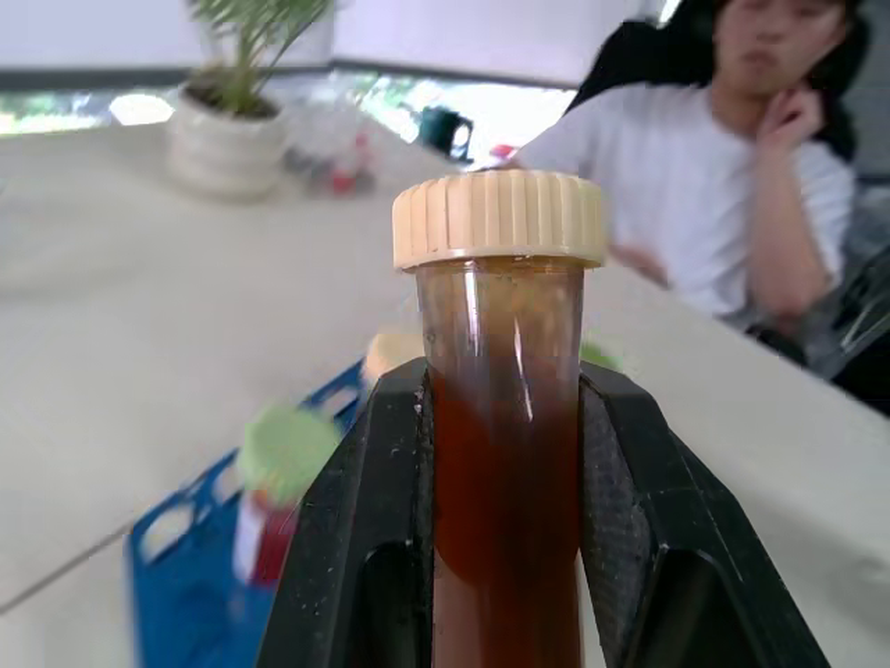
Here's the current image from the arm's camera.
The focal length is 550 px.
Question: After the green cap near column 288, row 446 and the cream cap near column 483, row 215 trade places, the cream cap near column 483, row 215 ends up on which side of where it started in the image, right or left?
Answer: left

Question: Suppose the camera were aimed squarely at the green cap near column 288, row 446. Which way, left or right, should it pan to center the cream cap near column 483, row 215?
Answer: right

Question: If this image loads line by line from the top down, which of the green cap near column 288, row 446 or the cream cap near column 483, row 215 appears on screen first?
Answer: the cream cap

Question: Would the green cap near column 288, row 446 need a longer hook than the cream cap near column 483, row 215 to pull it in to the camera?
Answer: yes

